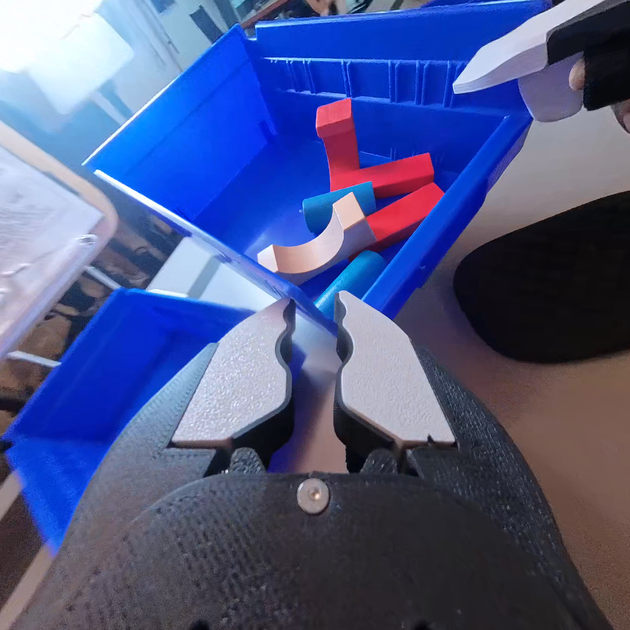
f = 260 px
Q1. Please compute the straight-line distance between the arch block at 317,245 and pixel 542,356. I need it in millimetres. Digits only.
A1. 191

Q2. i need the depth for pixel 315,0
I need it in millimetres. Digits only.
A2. 698

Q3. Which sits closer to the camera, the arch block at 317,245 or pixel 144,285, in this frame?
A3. arch block at 317,245

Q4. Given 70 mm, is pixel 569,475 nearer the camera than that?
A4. no

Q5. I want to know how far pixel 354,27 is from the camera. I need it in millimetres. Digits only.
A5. 200

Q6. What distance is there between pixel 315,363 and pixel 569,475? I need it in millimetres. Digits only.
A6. 212

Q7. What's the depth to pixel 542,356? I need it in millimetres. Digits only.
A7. 200

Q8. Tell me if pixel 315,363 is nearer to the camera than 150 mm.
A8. no

